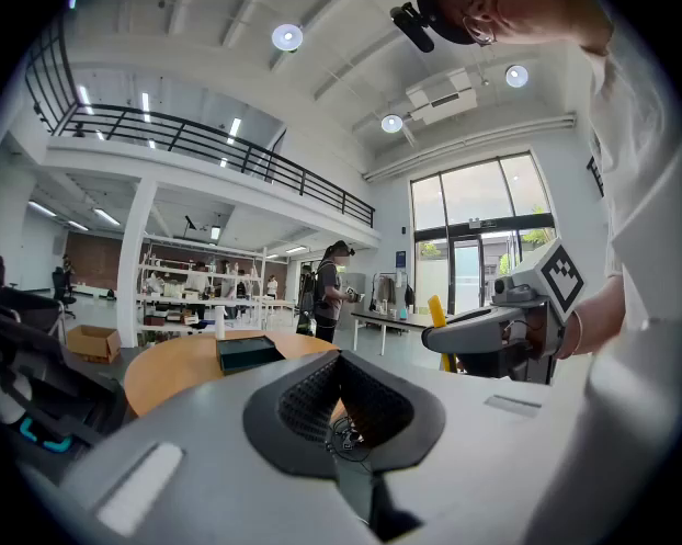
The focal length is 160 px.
Tell me the distance from the camera to the box at (243,352). (in metres) Leave out the unit.

0.59

how far past the point at (431,167) is the point at (378,152), depth-wise
(in metres) Leave out the unit.

1.04

distance from camera to the point at (416,154)? (in metres) Leave out the unit.

3.74

depth check: the point at (353,189) beyond the point at (282,171)? Write 1 for yes and 0 for no.

1

